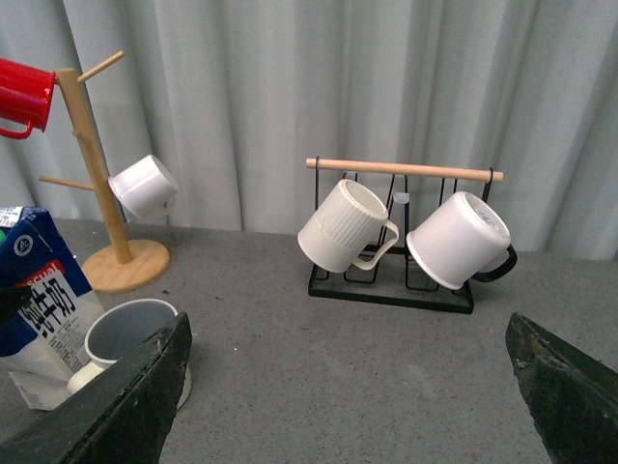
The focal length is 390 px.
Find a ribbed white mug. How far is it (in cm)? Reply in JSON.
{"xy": [343, 227], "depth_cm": 46.5}
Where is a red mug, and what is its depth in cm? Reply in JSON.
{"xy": [24, 97], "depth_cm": 41.9}
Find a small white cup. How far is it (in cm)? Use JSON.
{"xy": [146, 187], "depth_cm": 52.3}
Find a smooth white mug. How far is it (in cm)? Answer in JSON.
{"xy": [463, 243], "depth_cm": 43.5}
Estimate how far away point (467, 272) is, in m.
0.456
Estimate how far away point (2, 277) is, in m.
0.301
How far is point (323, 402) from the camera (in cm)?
39.8
